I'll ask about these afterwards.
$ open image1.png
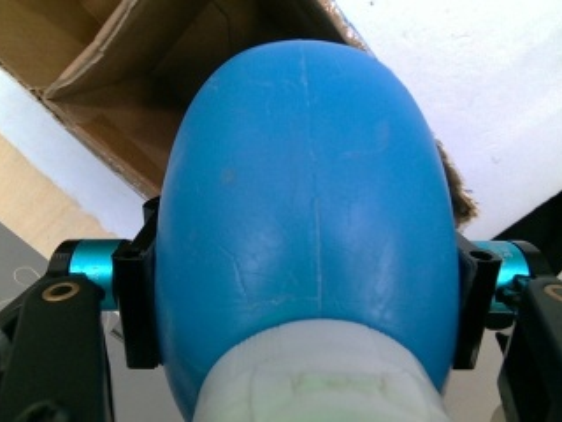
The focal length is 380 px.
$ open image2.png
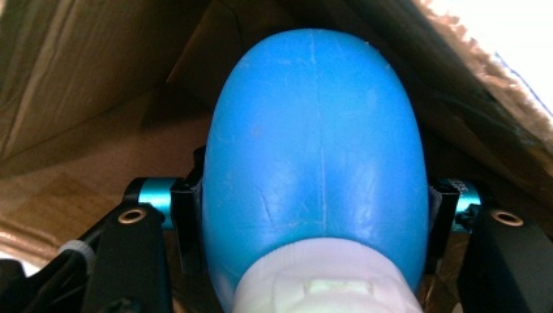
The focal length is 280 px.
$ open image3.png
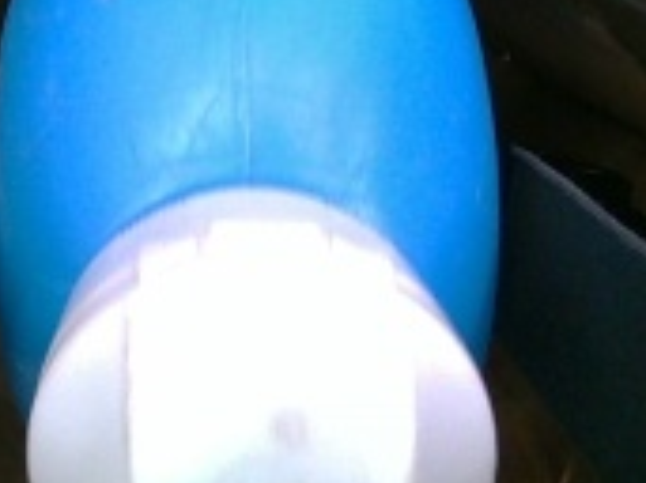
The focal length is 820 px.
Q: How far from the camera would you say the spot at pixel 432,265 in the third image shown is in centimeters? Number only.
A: 6.6
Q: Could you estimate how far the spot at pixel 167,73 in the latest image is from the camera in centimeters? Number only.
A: 5.9
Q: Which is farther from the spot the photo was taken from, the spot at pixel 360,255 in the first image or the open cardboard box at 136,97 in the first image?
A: open cardboard box at 136,97 in the first image
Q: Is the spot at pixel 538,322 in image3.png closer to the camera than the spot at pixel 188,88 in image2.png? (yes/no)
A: Yes.
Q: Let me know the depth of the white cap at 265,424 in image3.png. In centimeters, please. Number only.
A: 4.4
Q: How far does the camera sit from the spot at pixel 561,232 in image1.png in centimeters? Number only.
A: 46.8
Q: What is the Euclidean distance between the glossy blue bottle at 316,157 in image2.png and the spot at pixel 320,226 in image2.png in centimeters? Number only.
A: 1.6
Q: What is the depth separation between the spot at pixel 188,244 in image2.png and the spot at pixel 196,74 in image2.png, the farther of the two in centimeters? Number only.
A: 12.7
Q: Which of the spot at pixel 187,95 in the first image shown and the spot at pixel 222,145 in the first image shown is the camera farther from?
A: spot at pixel 187,95 in the first image shown
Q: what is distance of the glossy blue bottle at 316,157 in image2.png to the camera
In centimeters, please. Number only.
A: 6.7
